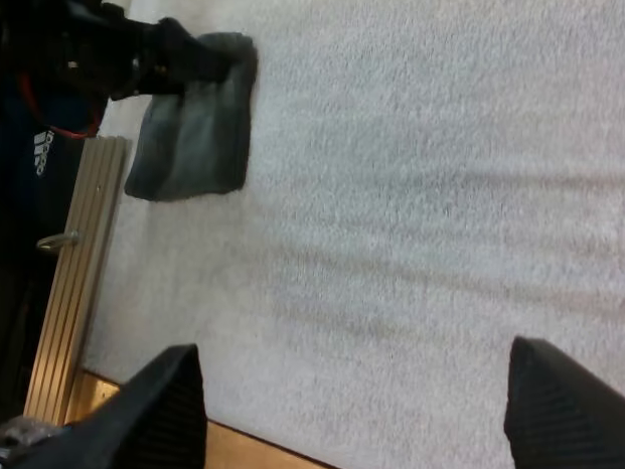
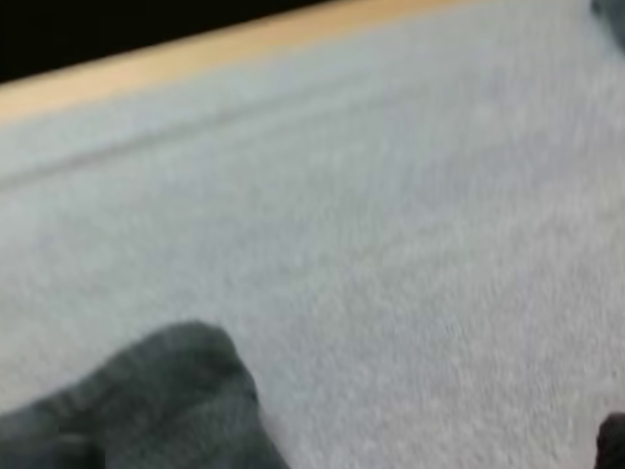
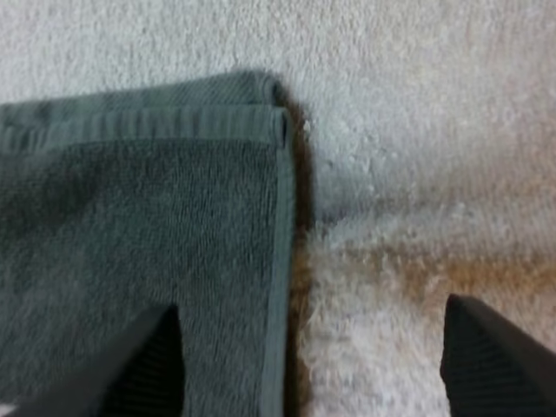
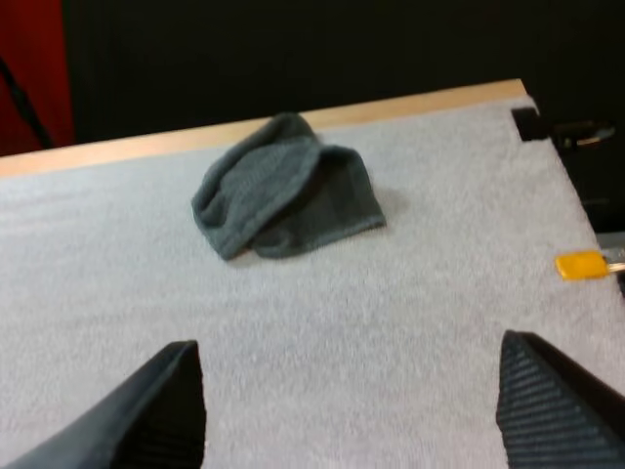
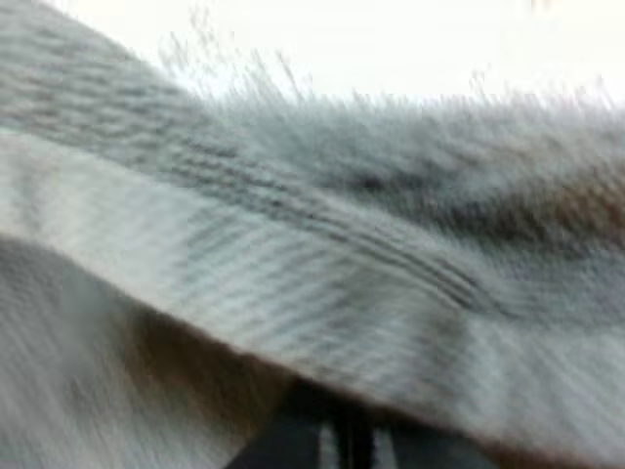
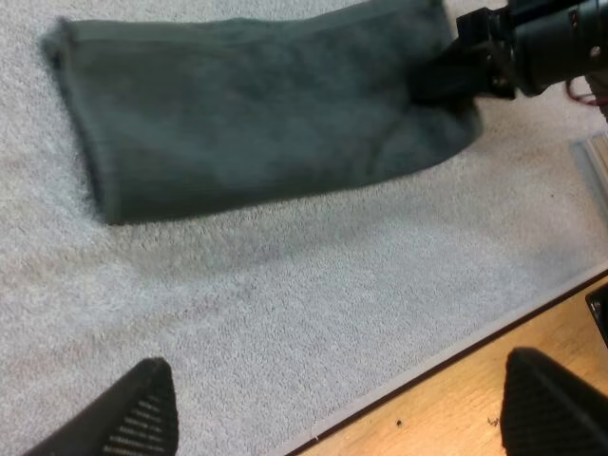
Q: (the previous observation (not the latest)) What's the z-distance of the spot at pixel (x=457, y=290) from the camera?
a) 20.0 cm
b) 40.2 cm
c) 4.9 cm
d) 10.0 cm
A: d) 10.0 cm
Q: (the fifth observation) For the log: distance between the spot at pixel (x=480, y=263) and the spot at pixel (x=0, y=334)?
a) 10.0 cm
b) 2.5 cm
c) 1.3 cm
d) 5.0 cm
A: a) 10.0 cm
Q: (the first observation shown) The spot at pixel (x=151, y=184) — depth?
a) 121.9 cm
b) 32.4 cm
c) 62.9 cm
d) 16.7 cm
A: c) 62.9 cm
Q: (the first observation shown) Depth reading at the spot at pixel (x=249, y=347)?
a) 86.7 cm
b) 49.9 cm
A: b) 49.9 cm
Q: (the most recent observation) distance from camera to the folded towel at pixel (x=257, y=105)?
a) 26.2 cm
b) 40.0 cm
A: b) 40.0 cm
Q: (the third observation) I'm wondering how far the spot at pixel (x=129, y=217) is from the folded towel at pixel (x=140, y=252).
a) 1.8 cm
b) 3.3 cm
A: a) 1.8 cm
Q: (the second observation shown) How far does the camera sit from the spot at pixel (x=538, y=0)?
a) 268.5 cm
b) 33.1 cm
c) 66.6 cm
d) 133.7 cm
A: c) 66.6 cm
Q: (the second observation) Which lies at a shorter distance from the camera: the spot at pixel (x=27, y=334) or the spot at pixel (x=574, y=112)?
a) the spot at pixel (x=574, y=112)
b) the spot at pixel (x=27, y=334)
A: b) the spot at pixel (x=27, y=334)
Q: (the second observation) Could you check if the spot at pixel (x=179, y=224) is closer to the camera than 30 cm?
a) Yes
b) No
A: b) No
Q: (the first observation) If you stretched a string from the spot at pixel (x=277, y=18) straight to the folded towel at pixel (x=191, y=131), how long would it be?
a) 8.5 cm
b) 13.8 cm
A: b) 13.8 cm
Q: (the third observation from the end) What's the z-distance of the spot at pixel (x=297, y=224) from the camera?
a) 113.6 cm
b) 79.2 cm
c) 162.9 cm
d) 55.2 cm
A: d) 55.2 cm
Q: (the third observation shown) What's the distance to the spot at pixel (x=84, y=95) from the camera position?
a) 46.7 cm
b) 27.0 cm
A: b) 27.0 cm
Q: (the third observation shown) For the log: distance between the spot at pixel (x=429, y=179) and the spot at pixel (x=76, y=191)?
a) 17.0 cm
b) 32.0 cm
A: a) 17.0 cm
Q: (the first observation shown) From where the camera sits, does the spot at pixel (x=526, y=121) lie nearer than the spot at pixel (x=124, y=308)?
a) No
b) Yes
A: b) Yes
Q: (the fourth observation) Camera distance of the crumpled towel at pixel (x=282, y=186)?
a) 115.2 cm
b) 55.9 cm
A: b) 55.9 cm
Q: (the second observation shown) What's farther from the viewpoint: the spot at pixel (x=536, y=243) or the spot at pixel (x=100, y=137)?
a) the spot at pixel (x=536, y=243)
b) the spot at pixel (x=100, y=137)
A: b) the spot at pixel (x=100, y=137)
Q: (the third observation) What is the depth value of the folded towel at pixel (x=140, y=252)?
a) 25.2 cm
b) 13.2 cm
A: a) 25.2 cm
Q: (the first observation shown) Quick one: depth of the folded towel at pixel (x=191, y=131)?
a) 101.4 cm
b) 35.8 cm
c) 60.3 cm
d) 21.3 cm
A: c) 60.3 cm
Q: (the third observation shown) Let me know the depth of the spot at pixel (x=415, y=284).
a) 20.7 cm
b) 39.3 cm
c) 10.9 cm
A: a) 20.7 cm
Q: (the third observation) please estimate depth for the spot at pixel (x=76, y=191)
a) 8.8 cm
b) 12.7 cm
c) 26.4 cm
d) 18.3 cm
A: c) 26.4 cm
